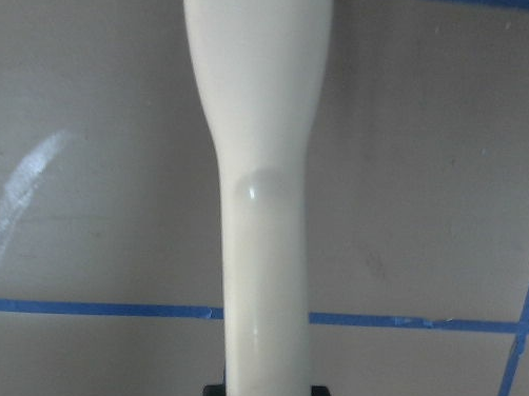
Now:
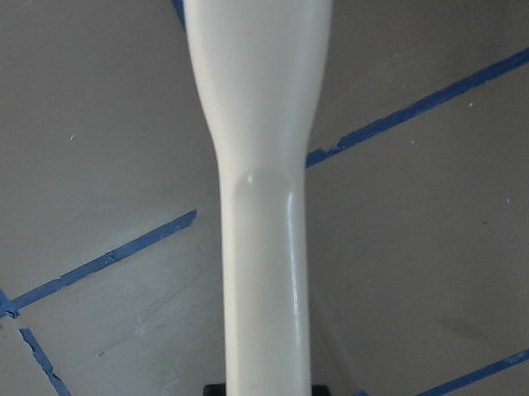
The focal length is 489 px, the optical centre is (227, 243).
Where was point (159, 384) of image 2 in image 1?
hidden
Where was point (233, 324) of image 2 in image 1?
moved
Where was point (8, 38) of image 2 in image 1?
out of view
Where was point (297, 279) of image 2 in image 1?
moved
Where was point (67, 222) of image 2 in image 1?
hidden
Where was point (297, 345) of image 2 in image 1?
moved
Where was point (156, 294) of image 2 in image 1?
hidden
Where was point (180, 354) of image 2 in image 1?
hidden
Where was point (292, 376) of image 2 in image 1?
moved
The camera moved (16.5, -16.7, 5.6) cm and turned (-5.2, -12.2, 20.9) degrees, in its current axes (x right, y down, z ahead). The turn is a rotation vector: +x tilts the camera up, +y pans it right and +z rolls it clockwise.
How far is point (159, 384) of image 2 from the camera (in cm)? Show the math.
Match in image 1: hidden, so can't triangulate
Depth ~ 43.7 cm
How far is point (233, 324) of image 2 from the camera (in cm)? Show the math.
Match in image 1: it moved, so can't triangulate
Depth ~ 12.8 cm
